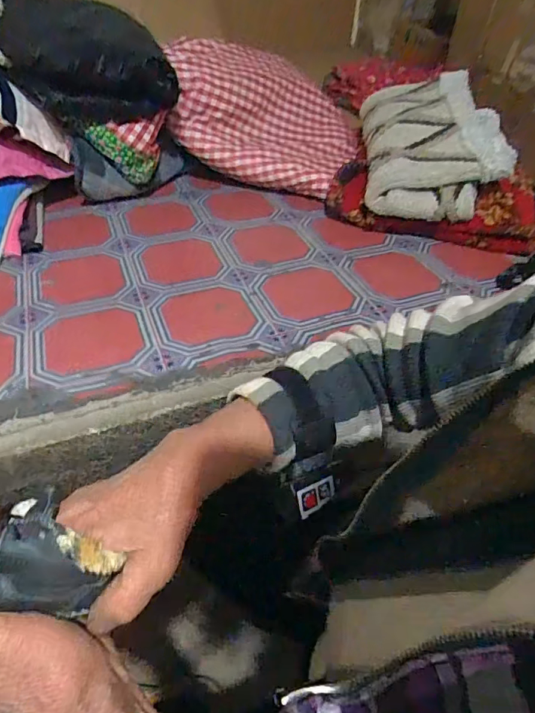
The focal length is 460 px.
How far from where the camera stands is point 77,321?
2.255ft

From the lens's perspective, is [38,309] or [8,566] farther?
[38,309]

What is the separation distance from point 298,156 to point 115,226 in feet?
1.41

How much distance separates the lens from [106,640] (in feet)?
0.90

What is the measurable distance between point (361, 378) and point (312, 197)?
75.7 centimetres

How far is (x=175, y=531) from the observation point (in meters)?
0.28

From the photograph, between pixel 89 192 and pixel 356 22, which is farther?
pixel 356 22

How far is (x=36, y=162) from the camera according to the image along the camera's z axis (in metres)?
0.86

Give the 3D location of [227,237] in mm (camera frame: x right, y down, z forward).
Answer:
(-78, -230, 890)

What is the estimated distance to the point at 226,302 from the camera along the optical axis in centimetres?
72.5

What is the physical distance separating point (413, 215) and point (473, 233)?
117 mm

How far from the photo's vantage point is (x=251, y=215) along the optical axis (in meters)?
1.12

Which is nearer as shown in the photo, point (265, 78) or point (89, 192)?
point (89, 192)

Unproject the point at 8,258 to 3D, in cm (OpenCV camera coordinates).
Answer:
(-44.9, -16.9, 79.9)

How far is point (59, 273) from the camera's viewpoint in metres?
0.81

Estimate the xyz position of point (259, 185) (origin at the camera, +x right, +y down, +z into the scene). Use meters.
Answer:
(-0.018, -0.377, 1.014)

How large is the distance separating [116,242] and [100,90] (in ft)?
0.83

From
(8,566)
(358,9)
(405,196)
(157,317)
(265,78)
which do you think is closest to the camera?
(8,566)

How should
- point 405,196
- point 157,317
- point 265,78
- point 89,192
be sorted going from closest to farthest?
point 157,317, point 405,196, point 89,192, point 265,78

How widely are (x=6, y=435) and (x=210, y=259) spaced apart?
0.47 m

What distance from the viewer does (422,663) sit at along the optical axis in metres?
0.20

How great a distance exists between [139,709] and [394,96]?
3.806 feet

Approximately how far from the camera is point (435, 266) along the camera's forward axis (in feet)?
2.70
